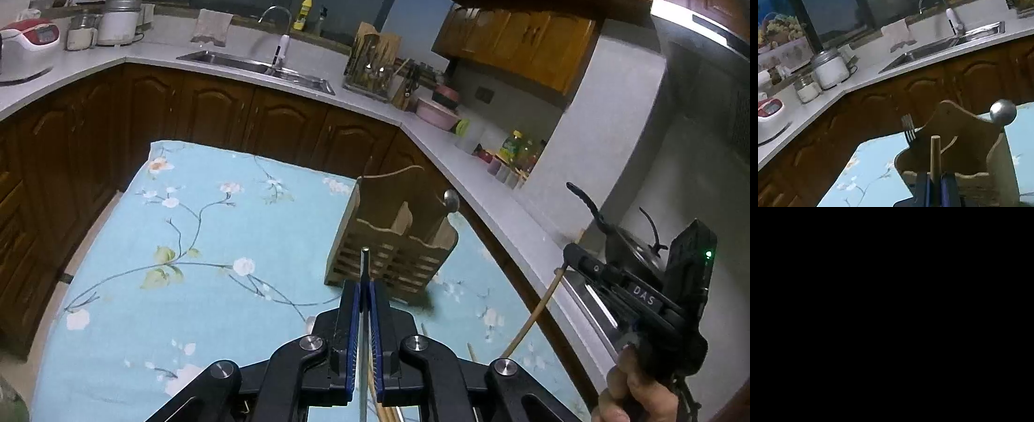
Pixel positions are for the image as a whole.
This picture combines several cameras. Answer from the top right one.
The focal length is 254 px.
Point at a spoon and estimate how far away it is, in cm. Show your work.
Pixel: (1002, 111)
Edge pixels: (989, 110), (1016, 115)
Size in the image = sqrt((1016 - 989)^2 + (115 - 110)^2) = 27 px
Physical size ≈ 3.6 cm
Depth = focal length * physical size / size in the image = 254 * 3.6 / 27 = 33.9 cm
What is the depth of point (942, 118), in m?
0.353
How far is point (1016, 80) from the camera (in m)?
1.286
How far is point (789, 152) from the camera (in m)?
1.145
